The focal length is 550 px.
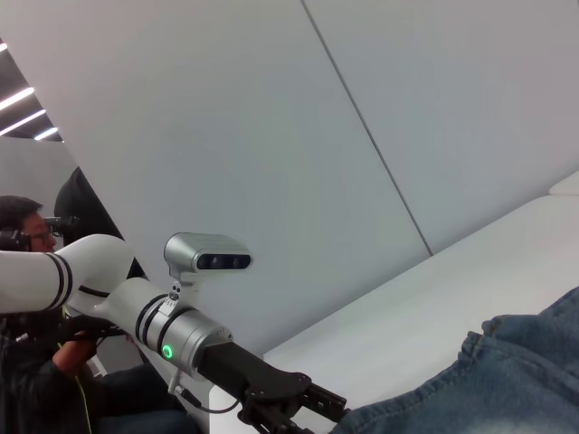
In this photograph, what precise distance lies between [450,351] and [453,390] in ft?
0.300

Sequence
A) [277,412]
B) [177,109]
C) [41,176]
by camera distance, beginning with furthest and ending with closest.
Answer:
[41,176], [177,109], [277,412]

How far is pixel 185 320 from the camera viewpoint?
522 mm

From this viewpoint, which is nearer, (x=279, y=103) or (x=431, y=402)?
(x=431, y=402)

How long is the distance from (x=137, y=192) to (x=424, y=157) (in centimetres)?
42.8

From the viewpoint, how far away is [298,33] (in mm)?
787

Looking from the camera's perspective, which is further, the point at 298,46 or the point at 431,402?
the point at 298,46

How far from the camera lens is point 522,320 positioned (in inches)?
18.79

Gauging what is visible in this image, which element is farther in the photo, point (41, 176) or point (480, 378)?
point (41, 176)

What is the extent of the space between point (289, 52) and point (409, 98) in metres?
0.191

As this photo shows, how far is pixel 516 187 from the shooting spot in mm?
861

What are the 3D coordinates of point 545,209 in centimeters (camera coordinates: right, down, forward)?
(35.3, -1.3, 77.8)

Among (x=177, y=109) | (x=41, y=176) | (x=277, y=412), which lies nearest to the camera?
(x=277, y=412)

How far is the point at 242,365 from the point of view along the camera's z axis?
18.97 inches

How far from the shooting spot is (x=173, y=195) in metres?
0.786

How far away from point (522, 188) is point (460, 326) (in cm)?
37.1

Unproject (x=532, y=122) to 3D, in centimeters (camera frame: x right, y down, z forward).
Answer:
(36.6, -14.8, 85.4)

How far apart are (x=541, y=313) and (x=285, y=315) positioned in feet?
1.322

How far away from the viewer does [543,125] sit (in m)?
0.857

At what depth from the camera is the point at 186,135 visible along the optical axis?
30.72 inches

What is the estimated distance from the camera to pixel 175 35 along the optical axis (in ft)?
2.509

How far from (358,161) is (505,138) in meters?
0.233

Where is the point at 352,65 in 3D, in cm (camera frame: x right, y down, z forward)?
(8.4, -22.4, 80.4)
